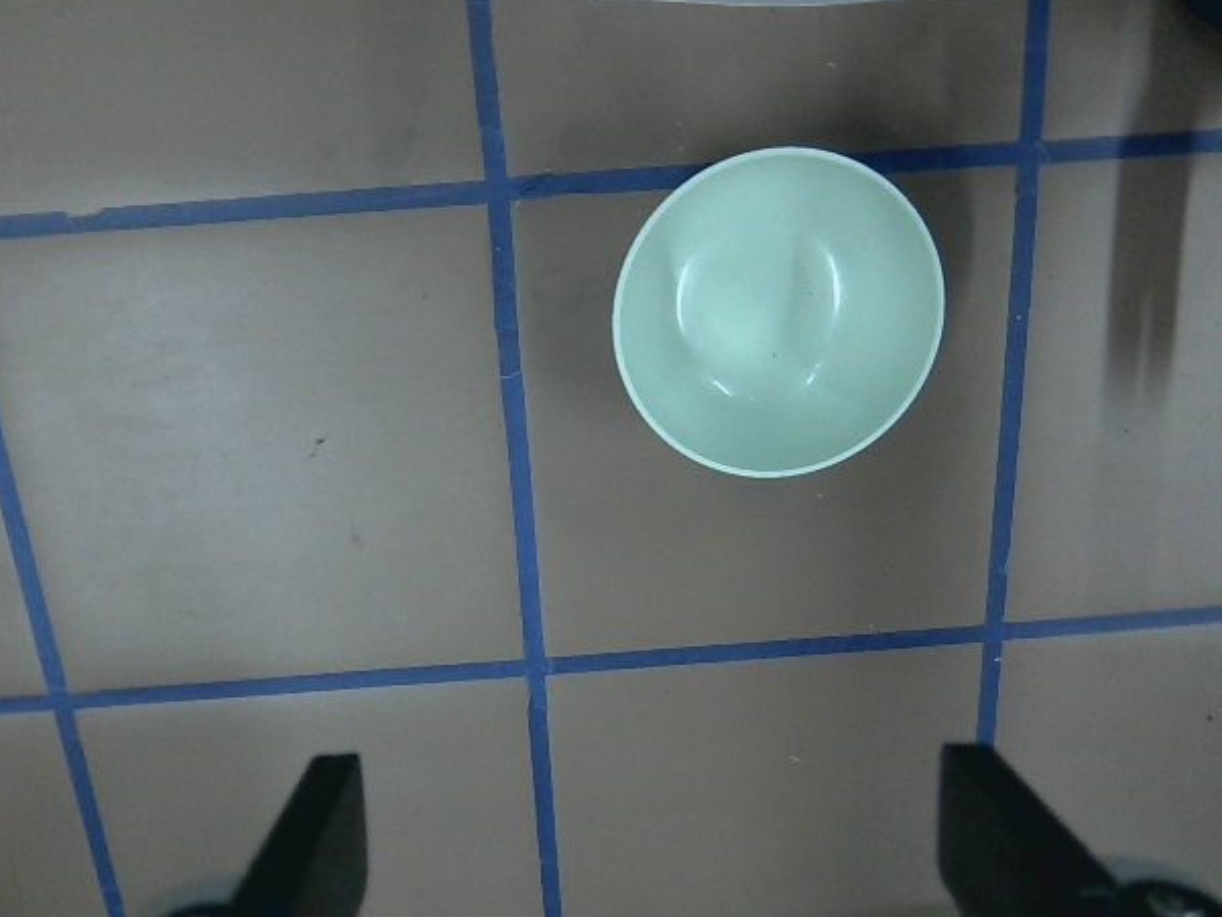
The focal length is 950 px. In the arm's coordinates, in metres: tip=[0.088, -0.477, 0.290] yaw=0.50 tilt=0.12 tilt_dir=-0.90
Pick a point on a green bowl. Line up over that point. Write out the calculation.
Green bowl: at (777, 316)
Where the gripper would land: (588, 410)
Gap right in the image ~ 0.087 m
Gap up in the image ~ 0.043 m
Image right, in the arm's axes = (cos(yaw), sin(yaw)) = (cos(0.50), sin(0.50)) = (0.878, 0.479)
Image up, in the arm's axes = (-sin(yaw), cos(yaw)) = (-0.479, 0.878)
Move = gap right * image right + gap up * image up = 0.087 * (0.878, 0.479) + 0.043 * (-0.479, 0.878) = (0.056, 0.079) m
New position = tip + move = (0.088, -0.477) + (0.056, 0.079) = (0.144, -0.398) m
Distance to move = sqrt(0.056**2 + 0.079**2) = 0.097 m
Lined up before the move (within 0.02 m)? 0.097 >= 0.02, so no
